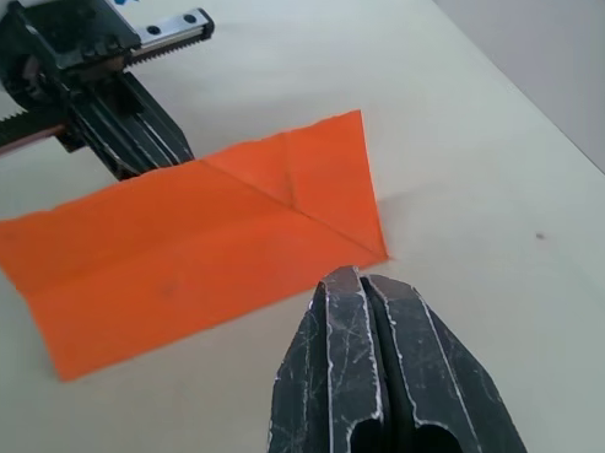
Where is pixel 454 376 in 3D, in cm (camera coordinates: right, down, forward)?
(2.1, 2.0, 6.3)

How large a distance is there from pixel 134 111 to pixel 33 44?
43 mm

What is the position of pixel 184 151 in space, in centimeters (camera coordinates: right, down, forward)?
(-4.9, -3.1, 20.2)

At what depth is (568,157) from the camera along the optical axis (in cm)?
25.6

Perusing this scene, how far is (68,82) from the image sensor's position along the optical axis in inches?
7.59

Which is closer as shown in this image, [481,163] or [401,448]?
[401,448]

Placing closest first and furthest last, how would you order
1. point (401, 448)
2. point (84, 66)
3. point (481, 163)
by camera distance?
1. point (401, 448)
2. point (84, 66)
3. point (481, 163)

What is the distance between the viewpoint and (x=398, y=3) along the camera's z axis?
33.8 cm

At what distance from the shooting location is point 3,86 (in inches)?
8.46

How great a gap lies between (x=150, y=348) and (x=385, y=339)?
14.7 cm

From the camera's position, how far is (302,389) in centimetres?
6.3

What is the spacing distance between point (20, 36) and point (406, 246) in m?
0.182

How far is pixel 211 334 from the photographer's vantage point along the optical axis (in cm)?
19.7

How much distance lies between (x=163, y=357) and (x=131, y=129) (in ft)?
0.306

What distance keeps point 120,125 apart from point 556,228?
0.206 metres

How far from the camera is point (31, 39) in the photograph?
190 mm

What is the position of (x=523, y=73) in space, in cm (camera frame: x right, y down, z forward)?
(14.1, -9.8, 29.7)

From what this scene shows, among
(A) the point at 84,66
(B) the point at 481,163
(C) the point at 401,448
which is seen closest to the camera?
(C) the point at 401,448

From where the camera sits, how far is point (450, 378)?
63 mm

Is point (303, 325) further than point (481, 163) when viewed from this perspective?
No

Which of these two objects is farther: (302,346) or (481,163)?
(481,163)

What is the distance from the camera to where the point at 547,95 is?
0.935ft

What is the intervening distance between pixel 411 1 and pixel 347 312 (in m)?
0.326
